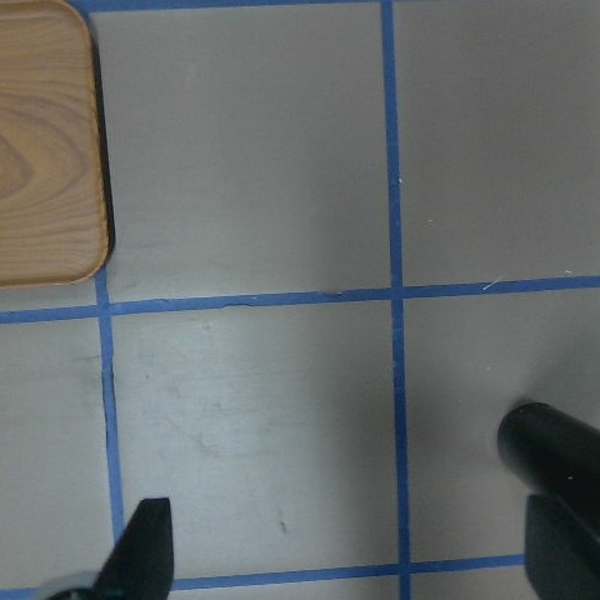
**Are my finger tips less than 100 cm off from the tray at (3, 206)? Write 1 for yes and 0 for no.**
1

